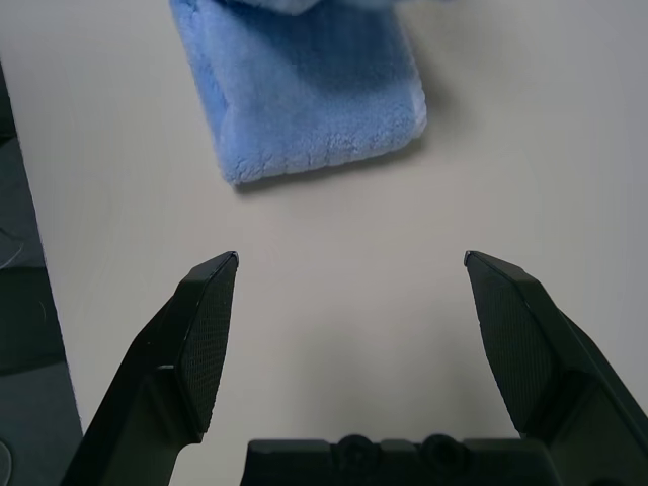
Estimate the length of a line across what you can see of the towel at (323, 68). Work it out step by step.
True size ~ 13.0 cm
Opposite edges: (198, 93), (410, 52)
Apparent size = sqrt((410 - 198)**2 + (93 - 52)**2) = 216 px
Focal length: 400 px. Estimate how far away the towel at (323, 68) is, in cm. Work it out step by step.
Depth = focal length * true size / apparent size = 400 * 13.0 / 216 = 24.1 cm
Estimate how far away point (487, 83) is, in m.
0.25
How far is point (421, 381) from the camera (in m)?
0.23
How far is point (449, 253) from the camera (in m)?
0.24
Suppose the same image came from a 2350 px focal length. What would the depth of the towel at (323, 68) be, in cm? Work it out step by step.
Depth = focal length * true size / apparent size = 2350 * 13.0 / 216 = 141.4 cm
